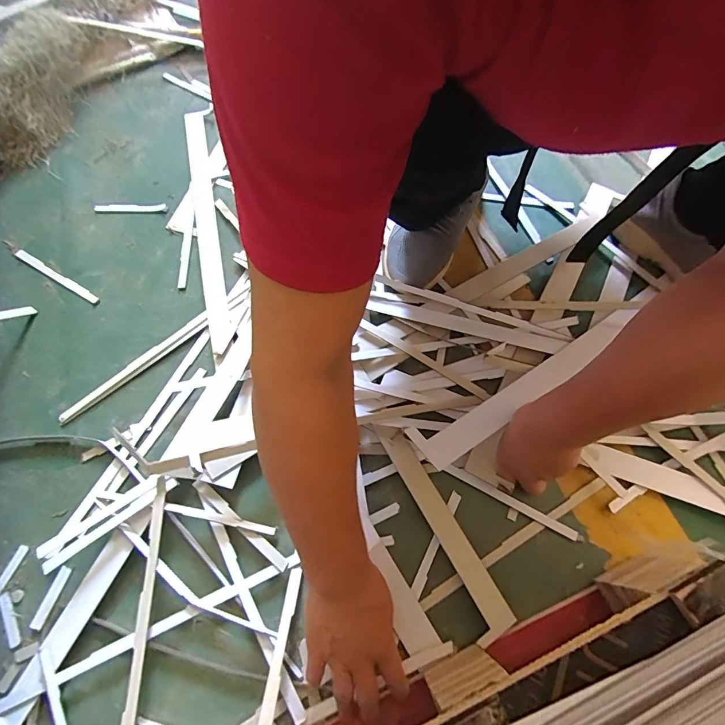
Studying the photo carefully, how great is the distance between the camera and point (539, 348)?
1.693 ft

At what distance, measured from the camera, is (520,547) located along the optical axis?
0.439 m

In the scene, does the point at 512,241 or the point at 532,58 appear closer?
the point at 532,58

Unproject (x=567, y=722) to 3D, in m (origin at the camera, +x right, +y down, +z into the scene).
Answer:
(0.136, 0.241, 0.265)

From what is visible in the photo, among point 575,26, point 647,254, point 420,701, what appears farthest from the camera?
point 647,254

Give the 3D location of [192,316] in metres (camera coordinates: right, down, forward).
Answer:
(-0.233, -0.062, 0.533)

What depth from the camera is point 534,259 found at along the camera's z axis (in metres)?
0.551

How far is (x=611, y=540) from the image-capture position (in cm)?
44.2

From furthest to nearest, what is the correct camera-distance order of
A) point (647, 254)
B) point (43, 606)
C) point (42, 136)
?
point (42, 136)
point (647, 254)
point (43, 606)

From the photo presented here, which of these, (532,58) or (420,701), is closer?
(532,58)

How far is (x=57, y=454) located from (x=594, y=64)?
609mm

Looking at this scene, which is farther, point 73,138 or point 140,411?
point 73,138

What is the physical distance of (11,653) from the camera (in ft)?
1.285

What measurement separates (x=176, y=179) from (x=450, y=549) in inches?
26.19

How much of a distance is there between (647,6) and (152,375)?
21.46 inches

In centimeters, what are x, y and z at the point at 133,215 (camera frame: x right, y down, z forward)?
(-36.1, -23.0, 61.3)

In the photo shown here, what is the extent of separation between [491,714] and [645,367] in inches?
10.64

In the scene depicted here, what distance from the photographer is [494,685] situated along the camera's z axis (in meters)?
0.303

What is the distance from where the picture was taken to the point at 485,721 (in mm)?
279

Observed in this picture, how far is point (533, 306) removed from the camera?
540 millimetres

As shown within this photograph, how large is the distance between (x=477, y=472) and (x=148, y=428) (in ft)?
1.314

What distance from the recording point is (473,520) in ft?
1.474

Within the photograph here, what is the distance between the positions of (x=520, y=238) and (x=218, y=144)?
511 millimetres
